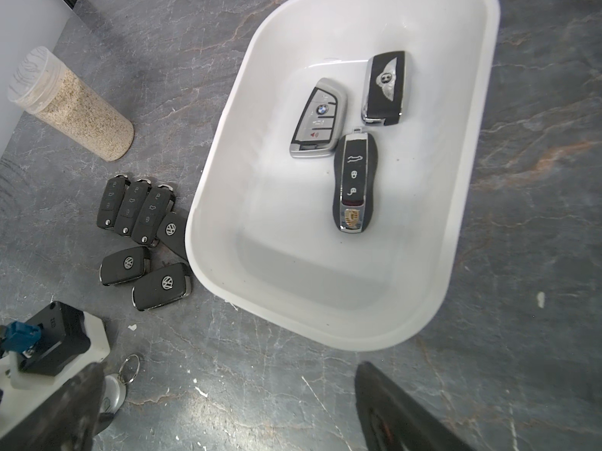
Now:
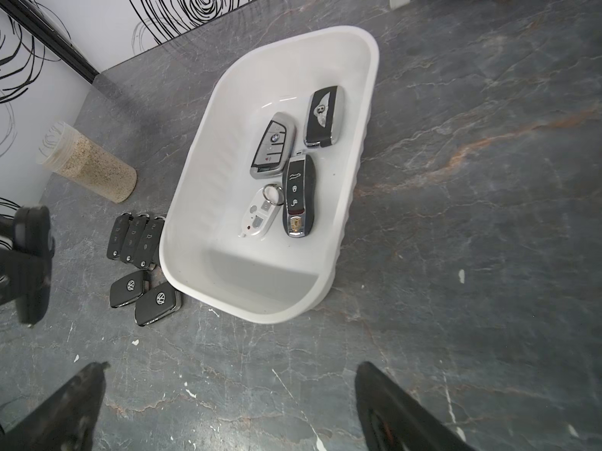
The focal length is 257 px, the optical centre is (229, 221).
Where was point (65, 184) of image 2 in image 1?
[41, 129]
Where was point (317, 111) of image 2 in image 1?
[381, 80]
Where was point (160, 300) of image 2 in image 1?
[167, 285]
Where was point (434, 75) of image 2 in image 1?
[525, 56]
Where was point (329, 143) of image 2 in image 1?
[394, 122]
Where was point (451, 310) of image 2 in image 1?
[524, 336]
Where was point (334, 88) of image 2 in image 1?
[401, 54]
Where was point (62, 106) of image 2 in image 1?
[34, 31]
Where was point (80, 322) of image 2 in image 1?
[62, 295]
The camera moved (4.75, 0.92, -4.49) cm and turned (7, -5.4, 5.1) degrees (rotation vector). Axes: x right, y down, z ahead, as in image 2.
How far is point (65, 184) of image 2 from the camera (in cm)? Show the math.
Same point in image 1: (41, 129)
Lens distortion: small, but non-square pixels can throw off triangulation
Estimated depth: about 57.1 cm
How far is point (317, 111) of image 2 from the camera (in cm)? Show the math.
Same point in image 1: (381, 80)
Lens distortion: small, but non-square pixels can throw off triangulation
Estimated depth: about 25.9 cm
